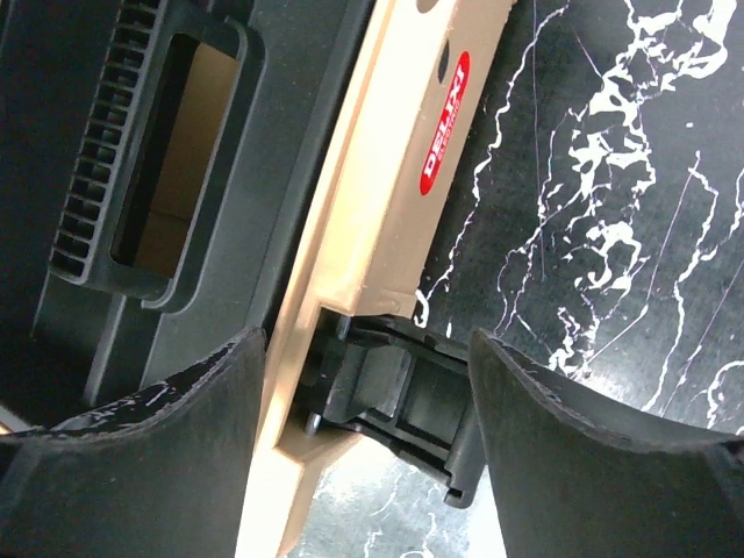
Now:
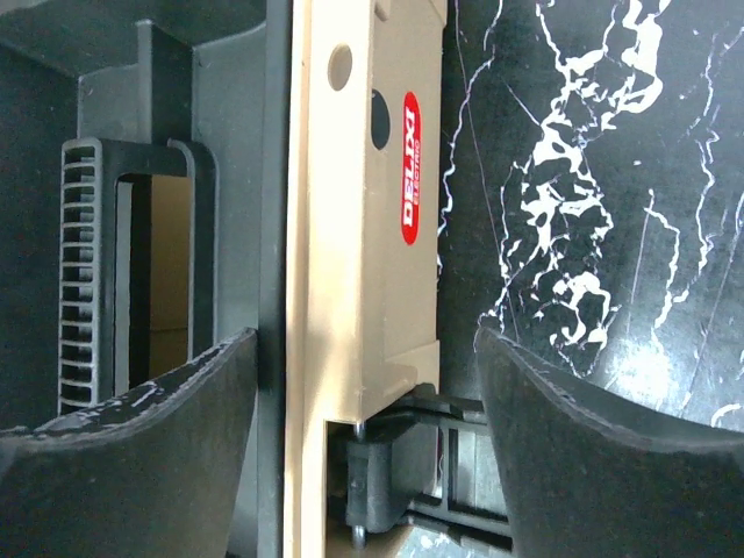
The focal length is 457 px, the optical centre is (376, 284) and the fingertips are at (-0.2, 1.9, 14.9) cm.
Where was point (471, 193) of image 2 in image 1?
[521, 133]
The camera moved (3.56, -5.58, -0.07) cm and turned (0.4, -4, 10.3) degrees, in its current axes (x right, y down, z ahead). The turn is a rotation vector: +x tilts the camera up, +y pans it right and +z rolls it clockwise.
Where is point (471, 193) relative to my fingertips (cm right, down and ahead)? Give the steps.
Match in image 1: (521, 133)
Lens distortion: small
Corrected for the turn = (521, 133) rotated by (-0.4, 4, -10.3) degrees = (526, 106)
Disparity in y = 106 − 193 = -87 px
Pixels from centre = 106 − 284 = -178 px
Depth = (focal length × move down − pixels from centre × move ahead) ÷ disparity = (457 × (-5.58) − (-178) × (-0.07)) ÷ (-87) = (-2550.06 − 12.46) ÷ (-87) = -2562.52 ÷ (-87) = 29.5 cm
Right of the camera = (x − centre x) × depth ÷ focal length = (471 − 376) × 29.5 ÷ 457 = 6.1 cm
Down from the camera = (y − centre y) × depth ÷ focal length = (193 − 284) × 29.5 ÷ 457 = -5.9 cm
Offset = (right, down, depth) − fingertips = (6.1, -5.9, 29.5) − (-0.2, 1.9, 14.9) = (6.3, -7.8, 14.6) cm
Between the fingers? no
